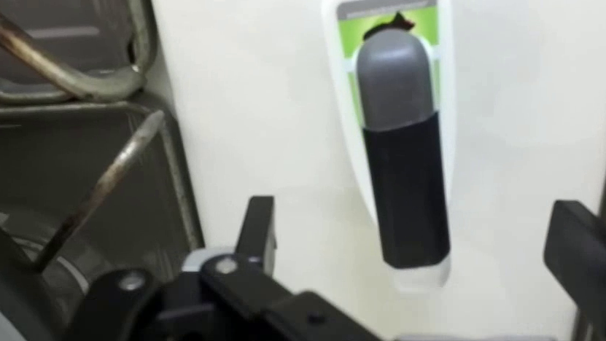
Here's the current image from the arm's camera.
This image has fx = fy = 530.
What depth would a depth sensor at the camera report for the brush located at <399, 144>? About 142 millimetres.
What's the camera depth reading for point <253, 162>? Roughly 220 millimetres from the viewpoint.
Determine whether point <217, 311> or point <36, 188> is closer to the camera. Point <217, 311> is in front.
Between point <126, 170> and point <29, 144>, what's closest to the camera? Point <126, 170> sits closer.
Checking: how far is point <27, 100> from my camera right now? The camera is 213 millimetres from point <27, 100>.
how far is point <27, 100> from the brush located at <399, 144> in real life About 154 millimetres apart.
